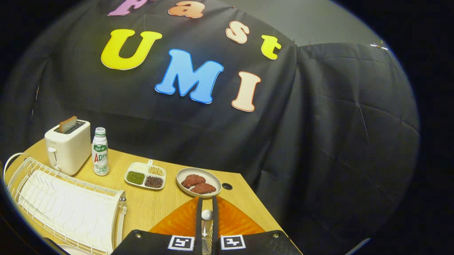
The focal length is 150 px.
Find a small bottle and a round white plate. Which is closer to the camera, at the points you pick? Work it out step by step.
Small bottle: at (100, 140), depth ≈ 36.3 cm
Round white plate: at (185, 171), depth ≈ 64.6 cm
Depths: 36.3 < 64.6
Closer: small bottle
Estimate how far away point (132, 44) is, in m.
0.530
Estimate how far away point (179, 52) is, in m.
0.656
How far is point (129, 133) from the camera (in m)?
0.736
